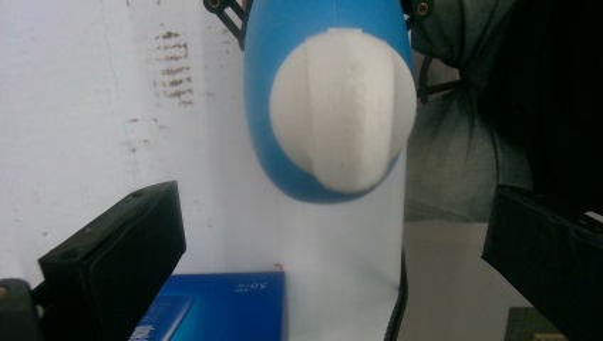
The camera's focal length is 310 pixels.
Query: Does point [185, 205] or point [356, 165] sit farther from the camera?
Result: Point [185, 205]
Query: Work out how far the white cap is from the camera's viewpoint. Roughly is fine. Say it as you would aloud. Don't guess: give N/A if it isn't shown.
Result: Six centimetres
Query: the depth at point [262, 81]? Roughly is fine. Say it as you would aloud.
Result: Nine centimetres
